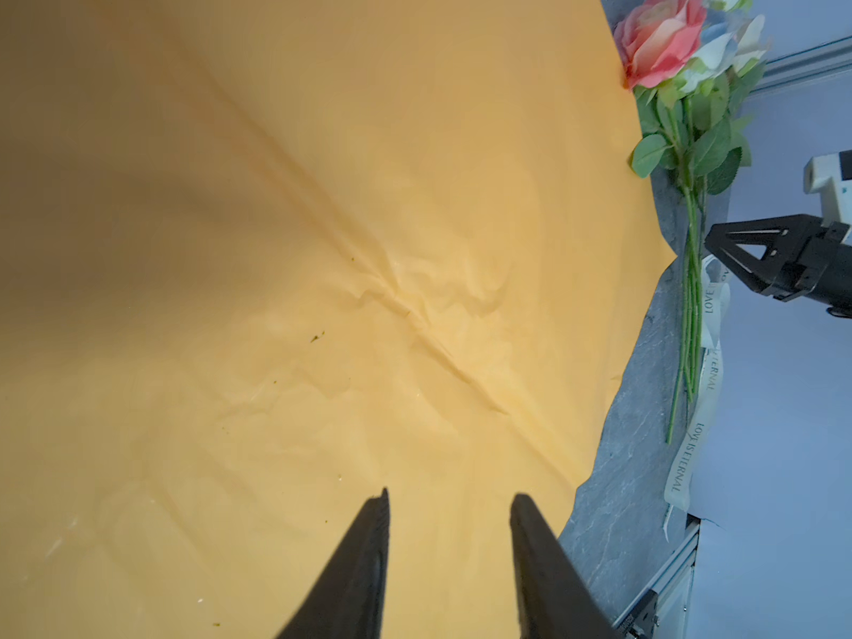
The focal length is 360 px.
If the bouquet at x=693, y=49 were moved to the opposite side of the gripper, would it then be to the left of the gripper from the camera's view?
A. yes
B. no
A
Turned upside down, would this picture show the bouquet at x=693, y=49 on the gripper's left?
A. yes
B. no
A
